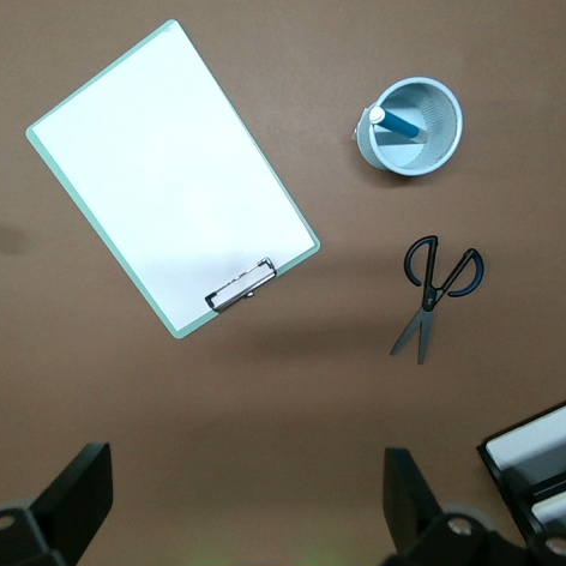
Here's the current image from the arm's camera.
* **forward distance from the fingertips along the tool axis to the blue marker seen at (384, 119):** 306 mm
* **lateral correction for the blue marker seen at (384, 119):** Right
